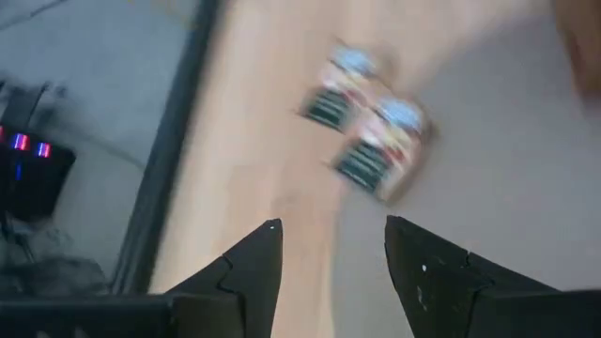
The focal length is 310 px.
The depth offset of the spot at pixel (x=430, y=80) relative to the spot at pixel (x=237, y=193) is -3.5 cm.
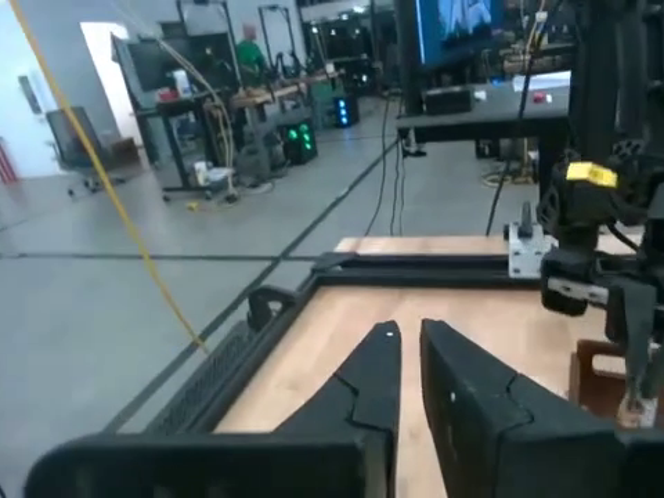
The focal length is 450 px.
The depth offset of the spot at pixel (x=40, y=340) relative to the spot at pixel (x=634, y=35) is 211.3 cm.
